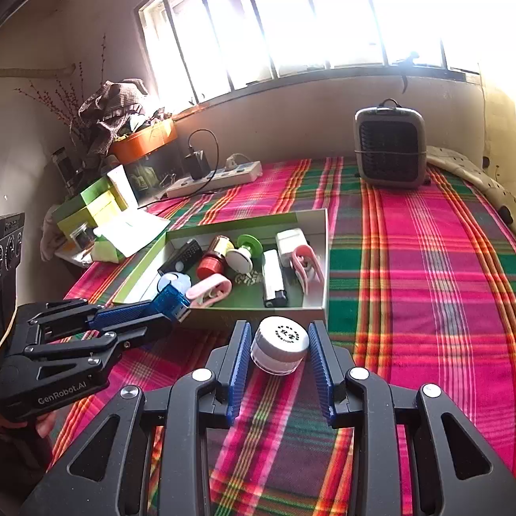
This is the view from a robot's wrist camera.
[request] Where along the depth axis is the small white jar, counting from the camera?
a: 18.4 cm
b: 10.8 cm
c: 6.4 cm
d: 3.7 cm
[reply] b
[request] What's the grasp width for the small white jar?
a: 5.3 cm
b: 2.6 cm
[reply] b
